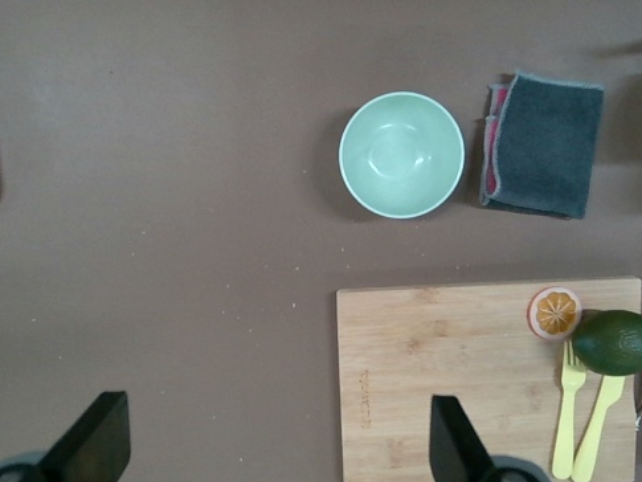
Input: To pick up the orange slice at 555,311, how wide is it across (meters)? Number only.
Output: 0.057
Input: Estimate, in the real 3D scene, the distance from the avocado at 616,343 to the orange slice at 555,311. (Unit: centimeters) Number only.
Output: 6.7
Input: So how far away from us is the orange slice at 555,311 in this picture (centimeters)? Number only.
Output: 54.7
